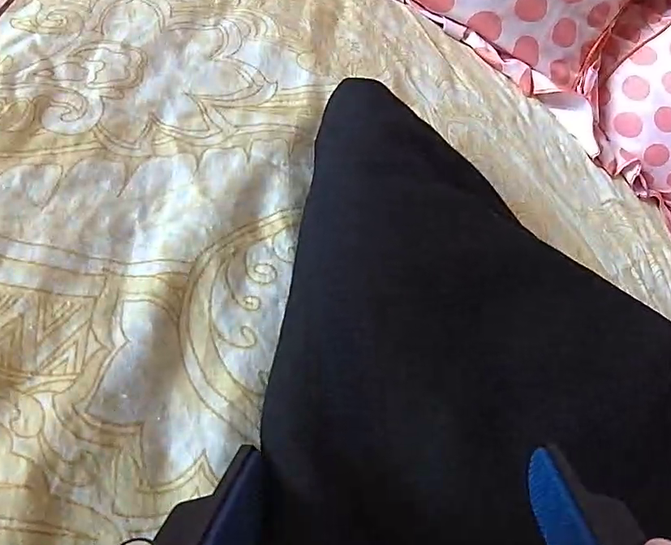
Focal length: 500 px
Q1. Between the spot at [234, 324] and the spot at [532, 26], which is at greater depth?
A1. the spot at [532, 26]

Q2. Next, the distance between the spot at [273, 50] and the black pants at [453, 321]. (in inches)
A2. approx. 5.9 inches

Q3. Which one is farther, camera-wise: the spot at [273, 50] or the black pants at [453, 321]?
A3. the spot at [273, 50]

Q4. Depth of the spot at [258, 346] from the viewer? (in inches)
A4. approx. 5.5 inches

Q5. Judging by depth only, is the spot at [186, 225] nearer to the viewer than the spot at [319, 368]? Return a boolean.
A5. false

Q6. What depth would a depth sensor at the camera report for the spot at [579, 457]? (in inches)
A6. approx. 6.1 inches

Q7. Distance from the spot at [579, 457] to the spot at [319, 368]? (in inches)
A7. approx. 4.1 inches

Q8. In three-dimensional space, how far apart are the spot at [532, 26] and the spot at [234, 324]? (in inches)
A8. approx. 13.6 inches

